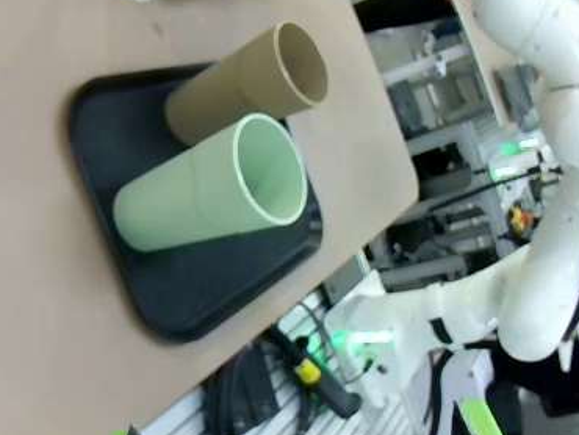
For this photo, is the surface at (2, 124) or the surface at (235, 409) closer to the camera?
the surface at (2, 124)
I'm trying to figure out if the surface at (504, 305) or the surface at (387, 155) is closer to the camera. Which?
the surface at (504, 305)
Which has the larger distance to the camera, the surface at (512, 282) or the surface at (118, 307)?
the surface at (512, 282)
Distance between the surface at (506, 202) and the surface at (387, 155) please
A rough figure will do.
137 cm
Determine whether the surface at (506, 202) is located at a distance greater than 120 cm from the camera. Answer yes or no.
yes
Can you estimate how far the surface at (118, 307) is from the surface at (235, 409)? A rough figure will do.
33 cm
Taking depth into account, what's the distance between the surface at (512, 282) and the surface at (504, 305)? A rough figure will do.
4 cm
